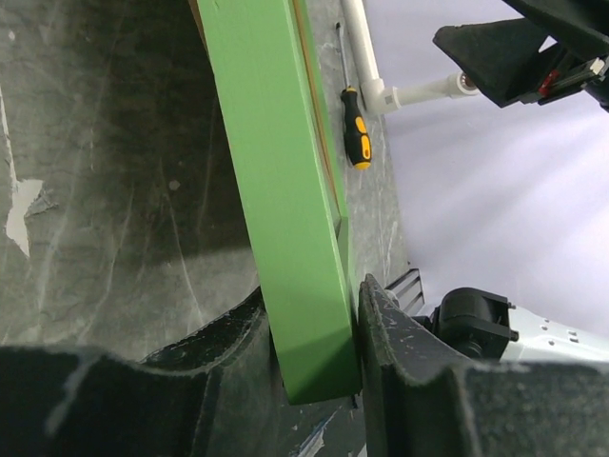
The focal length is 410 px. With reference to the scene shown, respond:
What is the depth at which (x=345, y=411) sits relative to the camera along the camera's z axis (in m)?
0.386

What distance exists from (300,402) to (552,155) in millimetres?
679

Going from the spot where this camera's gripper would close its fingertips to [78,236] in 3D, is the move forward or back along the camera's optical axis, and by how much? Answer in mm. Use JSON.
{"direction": "forward", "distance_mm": 40}

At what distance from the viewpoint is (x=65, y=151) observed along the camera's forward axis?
0.621 ft

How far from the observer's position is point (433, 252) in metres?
0.730

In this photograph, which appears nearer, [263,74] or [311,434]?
[263,74]

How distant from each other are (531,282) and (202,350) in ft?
2.326

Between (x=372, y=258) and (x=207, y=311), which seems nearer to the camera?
(x=207, y=311)

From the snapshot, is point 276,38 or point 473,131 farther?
point 473,131

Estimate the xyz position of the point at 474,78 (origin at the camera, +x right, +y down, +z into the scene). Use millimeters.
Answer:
(138, -122, 321)

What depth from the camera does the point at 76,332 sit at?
7.17 inches

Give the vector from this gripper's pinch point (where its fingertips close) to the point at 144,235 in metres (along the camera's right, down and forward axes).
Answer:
(-0.090, -0.015, 0.071)

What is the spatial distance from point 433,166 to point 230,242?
52.9cm

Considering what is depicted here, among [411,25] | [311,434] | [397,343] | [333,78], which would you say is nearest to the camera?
[397,343]

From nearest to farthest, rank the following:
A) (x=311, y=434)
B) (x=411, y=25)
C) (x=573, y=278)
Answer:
1. (x=311, y=434)
2. (x=573, y=278)
3. (x=411, y=25)

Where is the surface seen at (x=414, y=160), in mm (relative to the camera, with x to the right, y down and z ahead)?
(200, -123, 729)

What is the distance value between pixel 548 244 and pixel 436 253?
18.6cm

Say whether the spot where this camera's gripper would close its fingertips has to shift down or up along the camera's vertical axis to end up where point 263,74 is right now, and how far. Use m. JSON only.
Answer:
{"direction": "up", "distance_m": 0.053}

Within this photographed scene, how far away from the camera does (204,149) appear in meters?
0.273

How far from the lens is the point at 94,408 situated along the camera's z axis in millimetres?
37

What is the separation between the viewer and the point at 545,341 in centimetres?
38.7

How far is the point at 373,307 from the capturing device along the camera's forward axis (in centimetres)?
10.4

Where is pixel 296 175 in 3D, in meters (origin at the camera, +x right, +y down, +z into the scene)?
(-0.002, -0.012, 0.098)

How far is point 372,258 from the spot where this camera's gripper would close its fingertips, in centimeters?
39.5

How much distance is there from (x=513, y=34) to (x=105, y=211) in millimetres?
315

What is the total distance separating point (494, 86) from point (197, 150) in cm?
23.6

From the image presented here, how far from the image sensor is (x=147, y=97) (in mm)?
236
